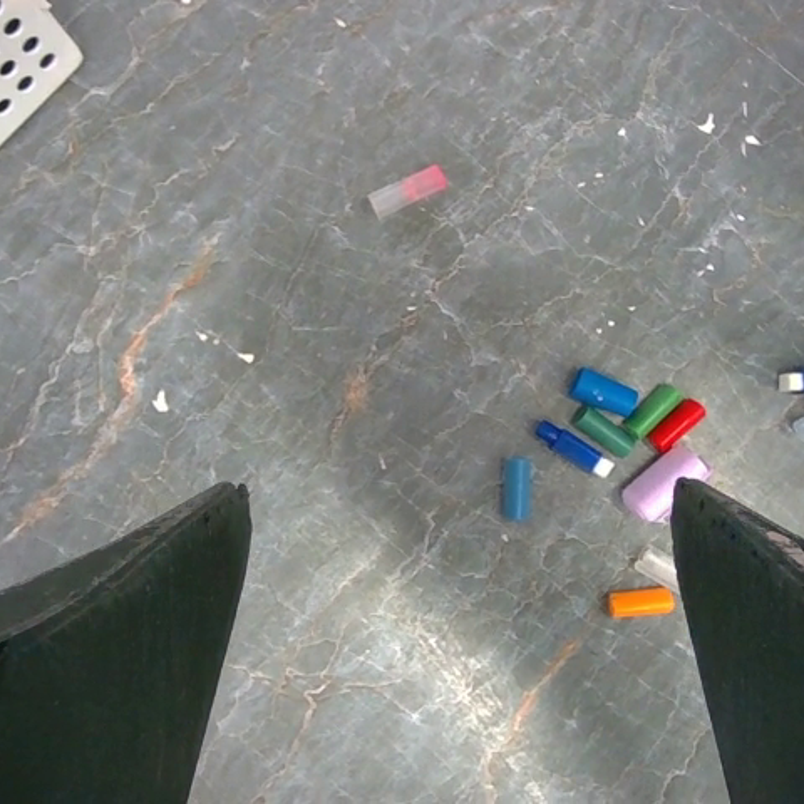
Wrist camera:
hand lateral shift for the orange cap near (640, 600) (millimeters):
right: 89
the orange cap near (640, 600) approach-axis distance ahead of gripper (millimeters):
72
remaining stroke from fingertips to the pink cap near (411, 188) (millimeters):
233
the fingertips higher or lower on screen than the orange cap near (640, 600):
higher
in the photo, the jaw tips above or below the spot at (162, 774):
above
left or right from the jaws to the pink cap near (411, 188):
left
